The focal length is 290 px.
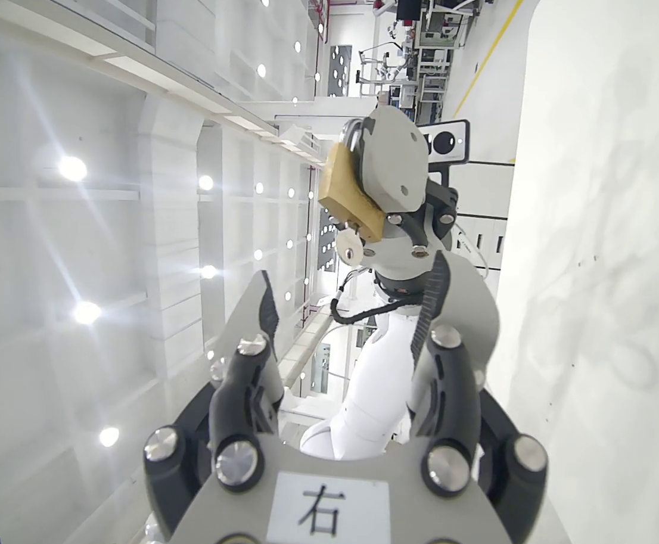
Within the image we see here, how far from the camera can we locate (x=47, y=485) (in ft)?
9.10

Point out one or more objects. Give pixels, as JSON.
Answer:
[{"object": "keyhole", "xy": [350, 253]}]

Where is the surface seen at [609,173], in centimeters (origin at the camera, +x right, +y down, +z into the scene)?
(26.6, -9.3, 25.3)

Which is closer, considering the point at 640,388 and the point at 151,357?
the point at 640,388

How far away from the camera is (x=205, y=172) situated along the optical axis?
4.54m

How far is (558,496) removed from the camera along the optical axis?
27.7 centimetres

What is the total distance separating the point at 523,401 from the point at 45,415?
4261 mm

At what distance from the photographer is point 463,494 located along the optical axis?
6.0cm

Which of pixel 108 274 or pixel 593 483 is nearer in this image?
pixel 593 483

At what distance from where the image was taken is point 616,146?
0.24m

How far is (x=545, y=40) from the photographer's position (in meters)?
0.38

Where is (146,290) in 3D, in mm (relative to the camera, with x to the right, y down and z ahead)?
(-2476, 247, 3825)

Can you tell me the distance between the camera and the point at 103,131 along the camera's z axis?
3.08 m

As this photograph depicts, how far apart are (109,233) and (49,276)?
2.590 ft

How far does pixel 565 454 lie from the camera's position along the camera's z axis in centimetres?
27.7

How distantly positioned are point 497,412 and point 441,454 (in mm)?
33

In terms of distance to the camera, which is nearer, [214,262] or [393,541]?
[393,541]

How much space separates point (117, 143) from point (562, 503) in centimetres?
442.1
